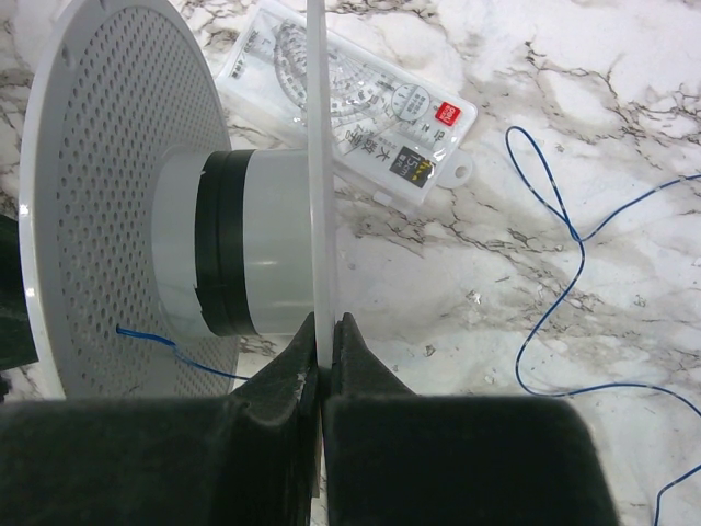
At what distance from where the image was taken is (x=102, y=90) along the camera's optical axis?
11.9 cm

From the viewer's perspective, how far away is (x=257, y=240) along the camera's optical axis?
0.149m

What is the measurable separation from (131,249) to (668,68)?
0.312 m

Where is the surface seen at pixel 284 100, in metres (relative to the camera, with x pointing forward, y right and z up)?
(0.300, -0.049, 0.116)

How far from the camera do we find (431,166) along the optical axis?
279 mm

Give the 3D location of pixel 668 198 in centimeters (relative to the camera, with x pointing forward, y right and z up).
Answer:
(25.8, 19.1, 4.1)

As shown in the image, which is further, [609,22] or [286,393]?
[609,22]

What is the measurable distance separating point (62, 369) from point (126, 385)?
0.030 meters

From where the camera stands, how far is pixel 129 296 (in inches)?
5.21

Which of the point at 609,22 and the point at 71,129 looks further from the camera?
the point at 609,22

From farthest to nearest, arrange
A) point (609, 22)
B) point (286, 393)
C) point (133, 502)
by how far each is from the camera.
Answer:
1. point (609, 22)
2. point (286, 393)
3. point (133, 502)

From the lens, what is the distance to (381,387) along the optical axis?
0.082 meters

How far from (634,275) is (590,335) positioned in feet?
0.148

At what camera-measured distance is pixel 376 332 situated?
11.33 inches

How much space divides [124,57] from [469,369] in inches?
9.61

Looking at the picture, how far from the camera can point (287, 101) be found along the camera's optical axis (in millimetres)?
300

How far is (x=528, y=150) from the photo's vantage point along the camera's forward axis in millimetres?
272
